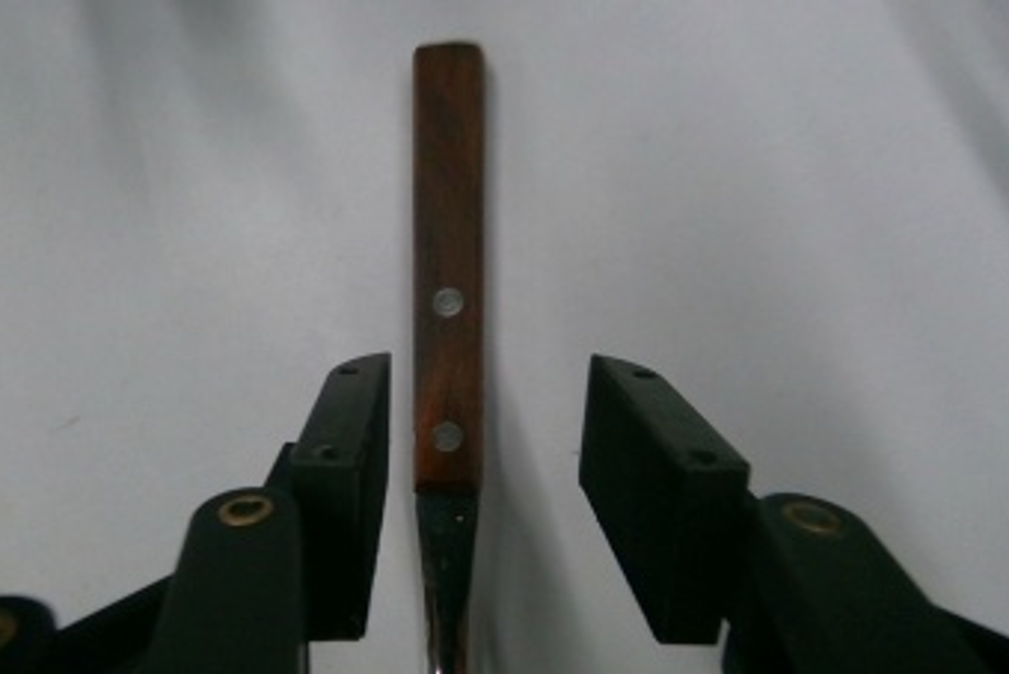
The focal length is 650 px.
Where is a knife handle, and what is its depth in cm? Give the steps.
Location: (449, 63)
Edges: (416, 267), (482, 267)
Size in pixels = 482 - 416 = 66 px
Physical size ≈ 1.4 cm
Distance from the camera = focal length × physical size / size in pixels = 650 × 1.4 / 66 = 13.8 cm
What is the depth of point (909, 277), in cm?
13.8
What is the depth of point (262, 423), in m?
0.136
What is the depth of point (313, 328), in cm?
14.1
